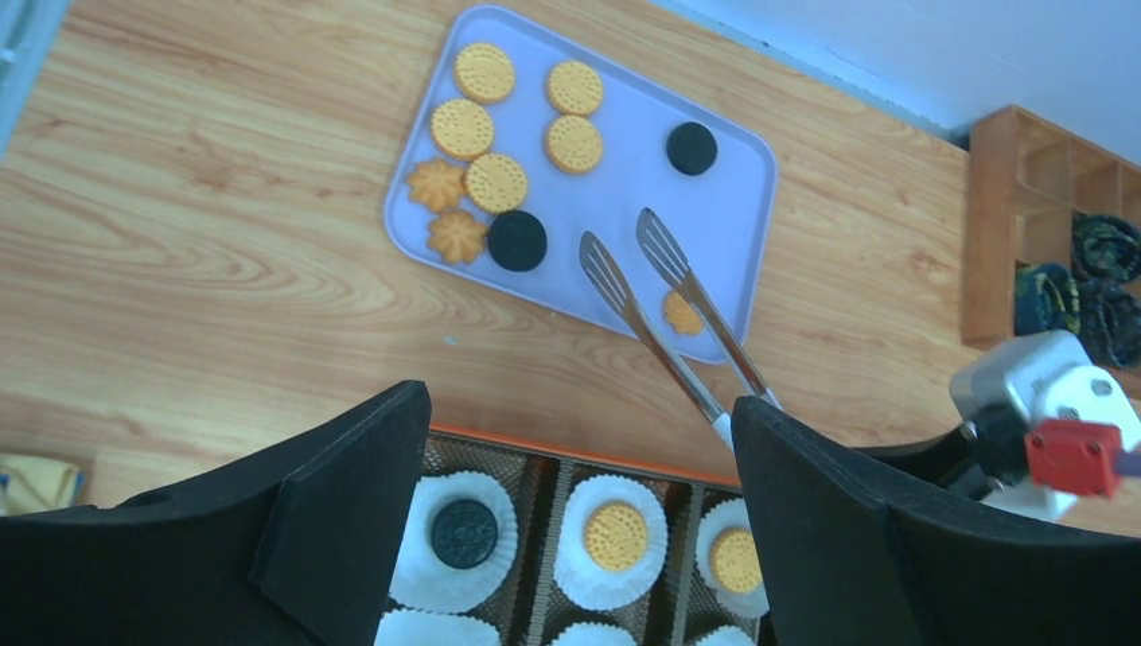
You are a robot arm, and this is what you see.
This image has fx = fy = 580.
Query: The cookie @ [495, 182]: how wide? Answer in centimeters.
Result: 4.5 cm
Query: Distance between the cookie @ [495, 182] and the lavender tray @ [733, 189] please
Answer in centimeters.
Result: 22.1 cm
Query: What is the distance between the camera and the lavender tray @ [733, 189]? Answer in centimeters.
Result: 52.6 cm
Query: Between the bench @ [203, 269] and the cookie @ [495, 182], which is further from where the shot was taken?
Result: the cookie
